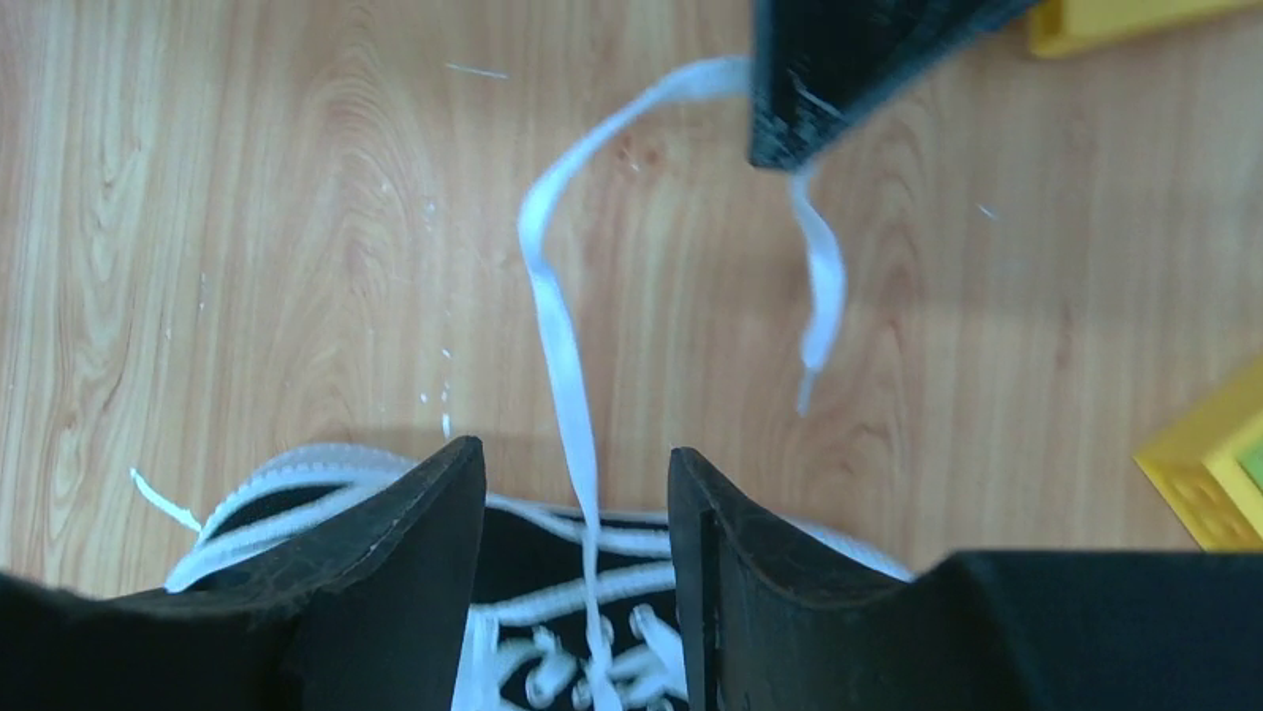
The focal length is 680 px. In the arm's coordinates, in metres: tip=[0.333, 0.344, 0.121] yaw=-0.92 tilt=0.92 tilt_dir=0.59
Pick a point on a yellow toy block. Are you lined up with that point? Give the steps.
Yellow toy block: pixel (1219, 460)
Where the gripper would land if it went straight down: (565, 435)
Offset right in the image ≈ 0.219 m
Offset up in the image ≈ -0.008 m
Image right, in the arm's axes = (cos(yaw), sin(yaw)) = (cos(-0.92), sin(-0.92)) = (0.606, -0.796)
Image up, in the arm's axes = (-sin(yaw), cos(yaw)) = (0.796, 0.606)
Move = offset right × image right + offset up × image up = 0.219 × (0.606, -0.796) + (-0.008) × (0.796, 0.606) = (0.126, -0.179) m
Target = tip + move = (0.333, 0.344) + (0.126, -0.179) = (0.459, 0.165) m
Distance to move = √(0.126² + (-0.179)²) = 0.219 m
Lined up (within 0.02 m)? 0.219 ≥ 0.02, so no
